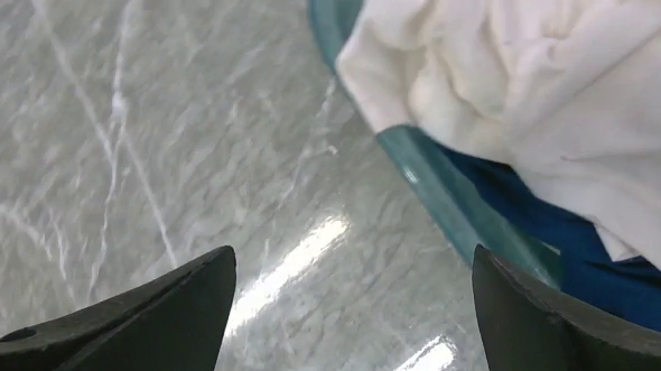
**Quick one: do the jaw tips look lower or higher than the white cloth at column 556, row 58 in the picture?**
lower

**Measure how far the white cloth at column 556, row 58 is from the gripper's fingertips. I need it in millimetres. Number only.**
121

